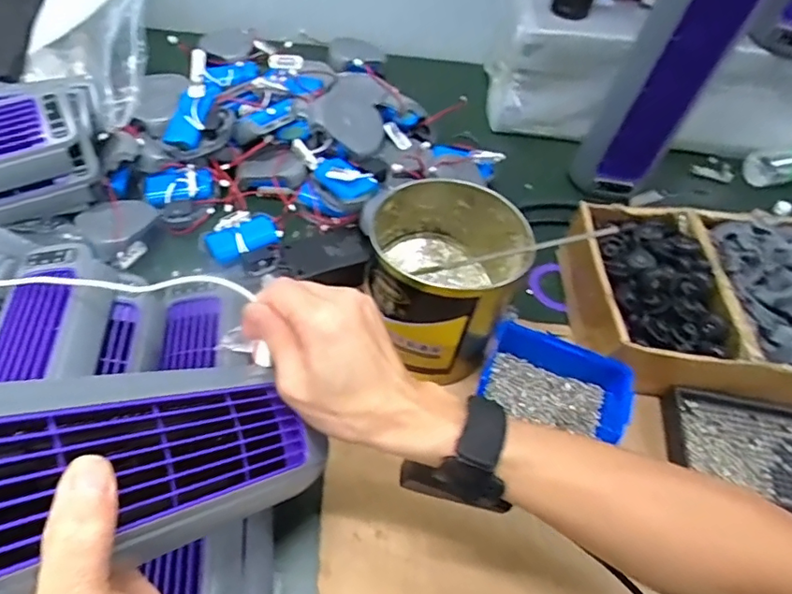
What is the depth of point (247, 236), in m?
0.536
